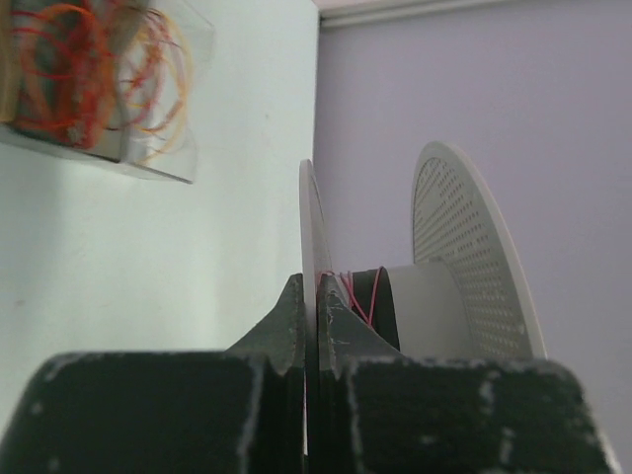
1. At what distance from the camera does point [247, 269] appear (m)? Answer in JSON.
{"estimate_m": 0.584}
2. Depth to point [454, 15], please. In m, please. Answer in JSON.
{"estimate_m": 0.706}
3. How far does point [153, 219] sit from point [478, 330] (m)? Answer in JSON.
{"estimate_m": 0.363}
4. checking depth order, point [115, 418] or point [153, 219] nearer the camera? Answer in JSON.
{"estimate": "point [115, 418]"}
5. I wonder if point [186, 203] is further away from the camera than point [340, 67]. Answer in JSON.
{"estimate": false}
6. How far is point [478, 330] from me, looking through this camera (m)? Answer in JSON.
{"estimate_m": 0.146}
